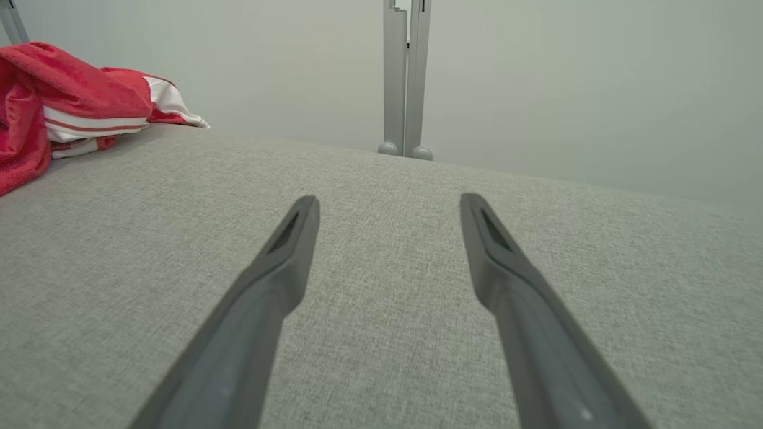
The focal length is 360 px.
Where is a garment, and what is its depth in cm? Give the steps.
Location: (37, 114)
Endpoints: (21, 43), (59, 158)
Span in pixels = √((59 − 21)² + (158 − 43)²) = 121 px
Physical span ≈ 10.4 cm
Depth = focal length × physical span / span in pixels = 360 × 10.4 / 121 = 30.9 cm
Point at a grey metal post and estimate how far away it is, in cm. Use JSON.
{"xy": [395, 63], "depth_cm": 59.9}
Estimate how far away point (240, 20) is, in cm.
66.0
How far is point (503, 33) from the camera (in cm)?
52.1
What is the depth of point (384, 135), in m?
0.669
